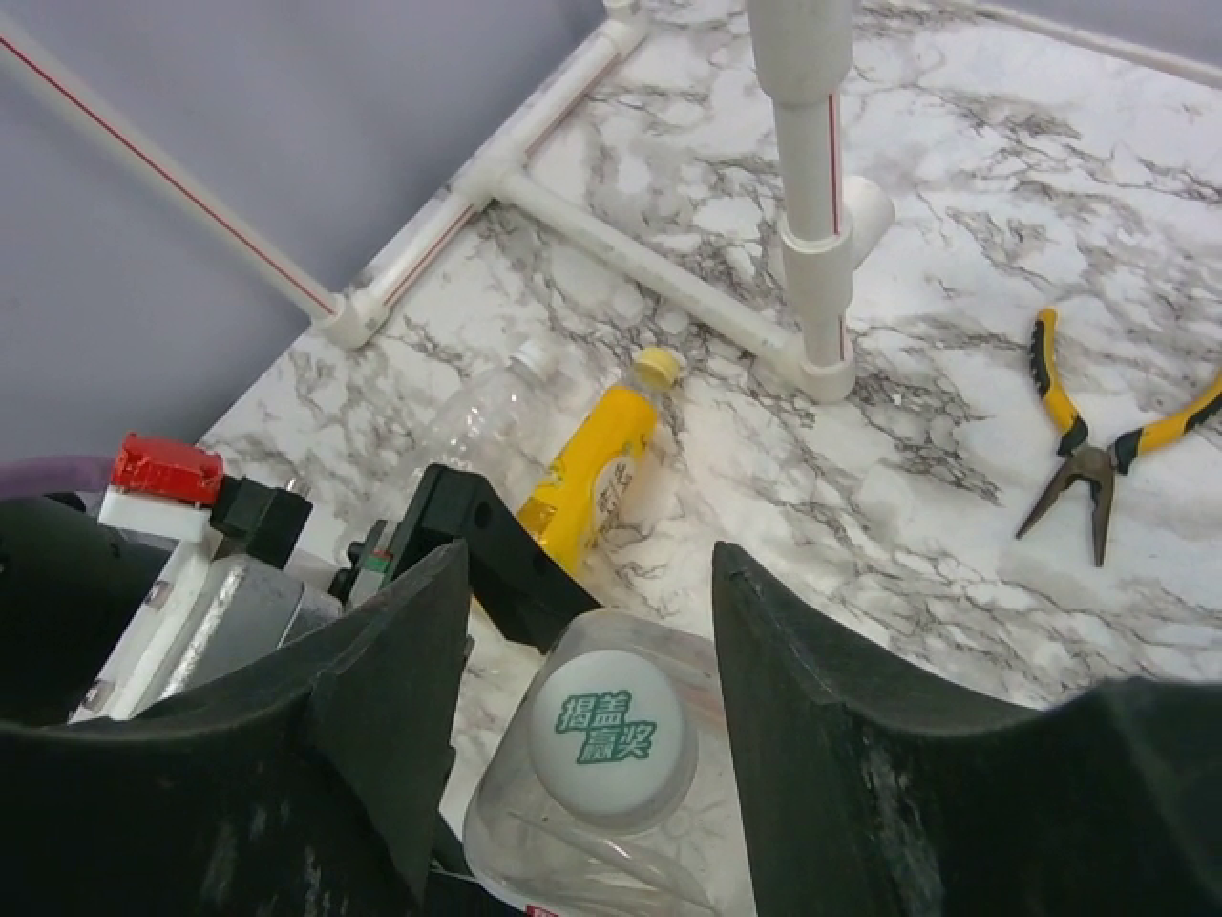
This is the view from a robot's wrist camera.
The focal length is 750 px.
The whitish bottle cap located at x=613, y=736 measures 2.8 centimetres across.
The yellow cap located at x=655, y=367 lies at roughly 51.9 centimetres from the camera.
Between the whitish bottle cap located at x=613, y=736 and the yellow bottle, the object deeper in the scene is the yellow bottle.
